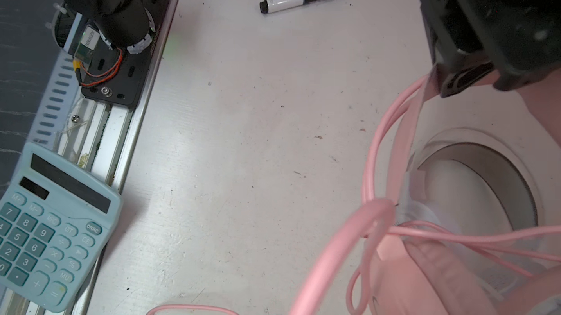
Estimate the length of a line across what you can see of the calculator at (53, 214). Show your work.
True span ≈ 14.6 cm
Edge pixels: (12, 290), (80, 167)
Span in the image = √((80 − 12)² + (290 − 167)²) = 141 px
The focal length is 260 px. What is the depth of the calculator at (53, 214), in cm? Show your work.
Depth = focal length × true span / span in the image = 260 × 14.6 / 141 = 26.9 cm
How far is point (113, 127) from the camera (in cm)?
34.5
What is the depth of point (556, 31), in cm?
11.0
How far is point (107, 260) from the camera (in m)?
0.315
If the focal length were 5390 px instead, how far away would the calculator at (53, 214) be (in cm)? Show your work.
Depth = focal length × true span / span in the image = 5390 × 14.6 / 141 = 558.1 cm
